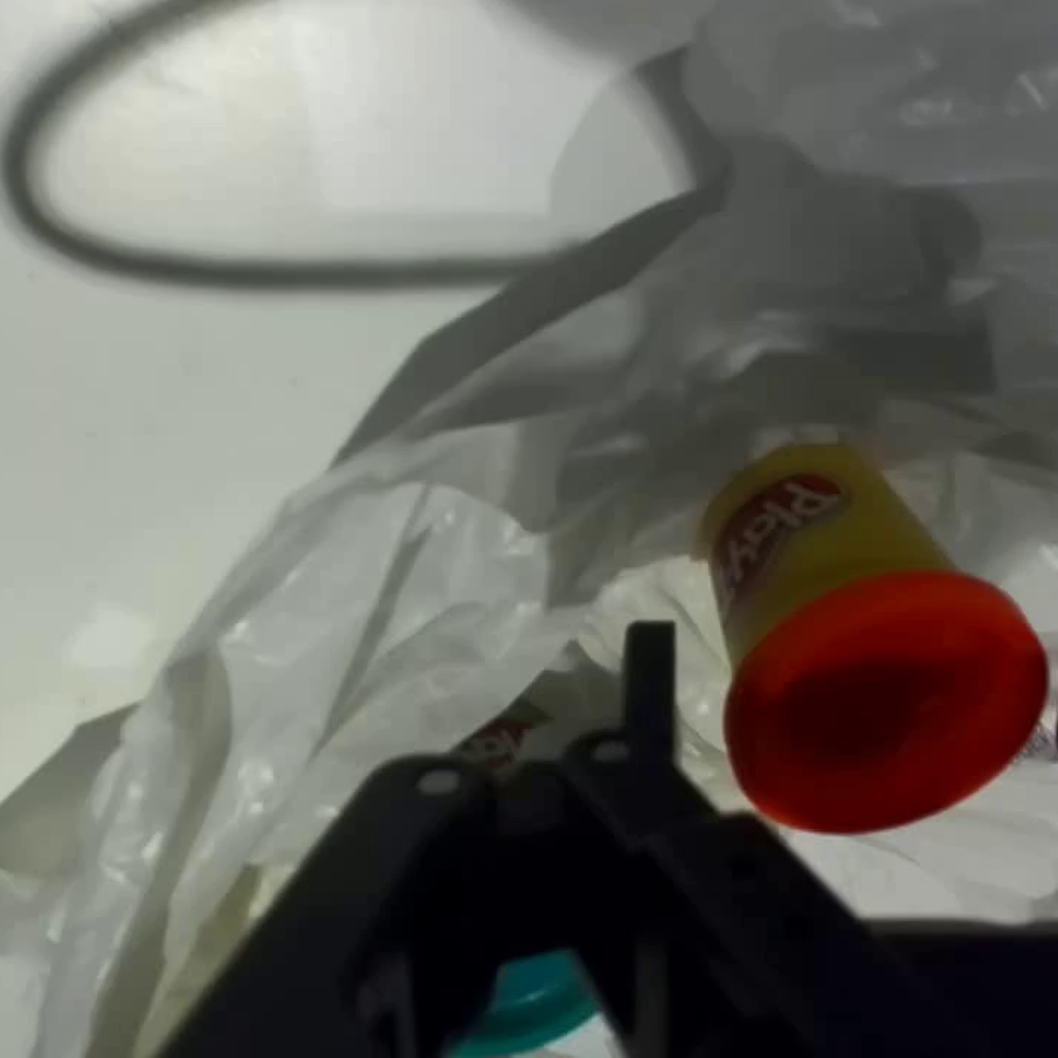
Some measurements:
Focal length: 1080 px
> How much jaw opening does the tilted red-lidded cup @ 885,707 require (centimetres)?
Looks like 4.6 cm.
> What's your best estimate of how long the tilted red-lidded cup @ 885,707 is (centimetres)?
It comes to about 6.6 cm.
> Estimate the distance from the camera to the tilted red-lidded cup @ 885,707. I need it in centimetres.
It's 17.2 cm away.
